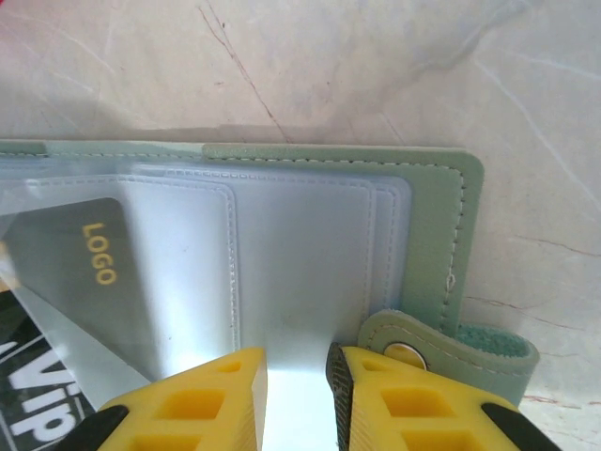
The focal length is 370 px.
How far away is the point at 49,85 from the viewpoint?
9.0 cm

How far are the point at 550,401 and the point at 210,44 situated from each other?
0.116m

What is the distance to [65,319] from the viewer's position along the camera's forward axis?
11.0 cm

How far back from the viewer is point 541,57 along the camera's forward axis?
0.215ft

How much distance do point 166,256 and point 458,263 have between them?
70 mm

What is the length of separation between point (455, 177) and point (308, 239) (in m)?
0.033

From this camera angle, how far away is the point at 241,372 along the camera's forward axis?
0.075 metres

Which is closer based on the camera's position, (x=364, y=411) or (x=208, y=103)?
(x=364, y=411)

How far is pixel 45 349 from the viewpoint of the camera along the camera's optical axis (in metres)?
0.116

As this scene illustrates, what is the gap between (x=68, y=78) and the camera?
0.288ft

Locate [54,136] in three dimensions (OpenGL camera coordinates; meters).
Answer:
(-0.062, 0.023, -0.094)

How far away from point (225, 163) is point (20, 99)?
0.058 m

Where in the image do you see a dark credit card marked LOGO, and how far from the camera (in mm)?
[85,264], 101 mm

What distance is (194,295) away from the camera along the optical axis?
0.318 feet

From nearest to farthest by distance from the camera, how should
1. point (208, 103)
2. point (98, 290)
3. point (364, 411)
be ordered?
1. point (364, 411)
2. point (208, 103)
3. point (98, 290)

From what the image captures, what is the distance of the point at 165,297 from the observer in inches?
3.94

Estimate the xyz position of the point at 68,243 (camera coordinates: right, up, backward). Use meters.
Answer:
(-0.062, -0.005, -0.100)

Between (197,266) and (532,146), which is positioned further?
(197,266)
